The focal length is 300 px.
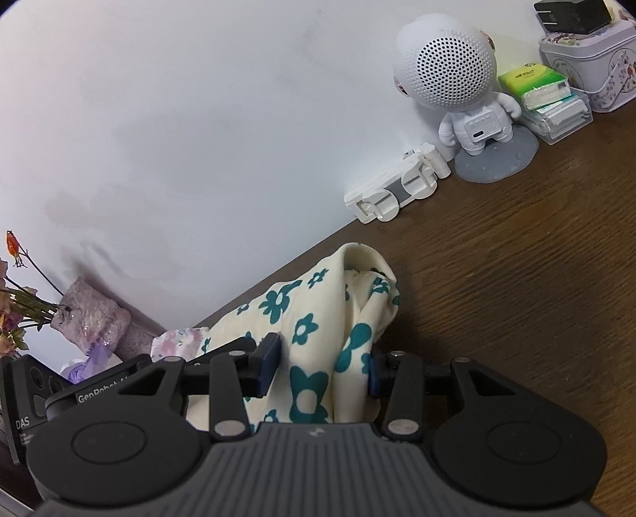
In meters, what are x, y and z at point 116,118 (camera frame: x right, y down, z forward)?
(-0.241, -0.181, 0.259)

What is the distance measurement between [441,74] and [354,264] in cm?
14.3

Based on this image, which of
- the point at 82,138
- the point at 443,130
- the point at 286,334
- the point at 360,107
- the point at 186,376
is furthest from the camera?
the point at 82,138

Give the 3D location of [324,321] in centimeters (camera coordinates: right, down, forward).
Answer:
(0.2, 2.0, 11.7)

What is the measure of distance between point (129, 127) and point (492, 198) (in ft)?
1.241

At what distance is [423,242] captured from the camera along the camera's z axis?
21.5 cm

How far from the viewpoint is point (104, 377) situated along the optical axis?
0.390 feet

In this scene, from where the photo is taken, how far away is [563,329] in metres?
0.103

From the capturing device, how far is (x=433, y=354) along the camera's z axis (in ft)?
0.501

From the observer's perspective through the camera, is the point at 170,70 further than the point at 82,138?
No

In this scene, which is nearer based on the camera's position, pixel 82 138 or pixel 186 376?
pixel 186 376

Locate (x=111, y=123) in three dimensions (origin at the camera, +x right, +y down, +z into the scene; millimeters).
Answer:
(-252, -178, 264)

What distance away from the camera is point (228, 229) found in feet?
1.179

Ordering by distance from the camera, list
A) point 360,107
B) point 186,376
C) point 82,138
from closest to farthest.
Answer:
point 186,376 < point 360,107 < point 82,138

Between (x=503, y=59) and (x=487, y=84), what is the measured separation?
0.272 ft

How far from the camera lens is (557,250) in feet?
0.414

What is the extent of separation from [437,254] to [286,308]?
11.7 cm

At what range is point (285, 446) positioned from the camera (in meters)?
0.051

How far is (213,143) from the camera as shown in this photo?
282 mm

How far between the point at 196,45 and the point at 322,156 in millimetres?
176

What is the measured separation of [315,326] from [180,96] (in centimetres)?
27.8

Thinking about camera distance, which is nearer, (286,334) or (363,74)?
(286,334)

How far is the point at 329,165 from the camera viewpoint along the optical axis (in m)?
0.288
